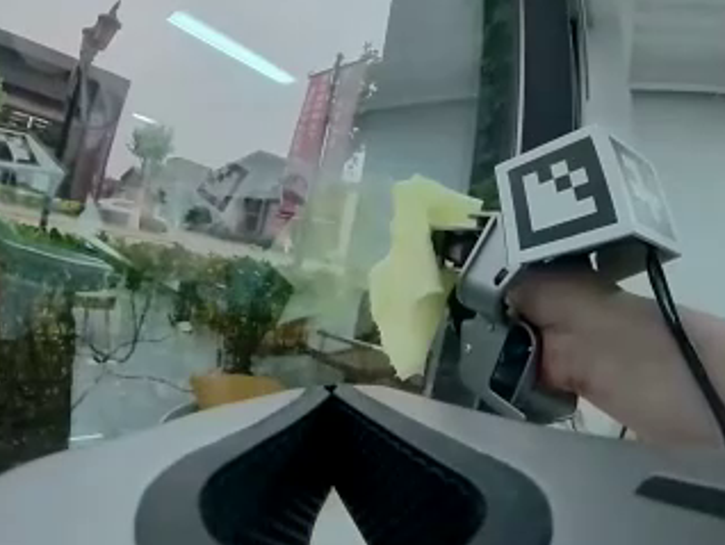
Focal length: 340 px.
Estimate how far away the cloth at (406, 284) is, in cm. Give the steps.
Actual span ≈ 15.5 cm
Opposite edges: (383, 351), (442, 185)
Span in the image = sqrt((442 - 383)^2 + (351 - 185)^2) = 176 px
Distance from the camera = focal length * actual span / span in the image = 340 * 15.5 / 176 = 29.9 cm
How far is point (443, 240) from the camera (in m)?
0.25
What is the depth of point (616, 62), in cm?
131.2
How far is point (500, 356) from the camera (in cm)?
18.9
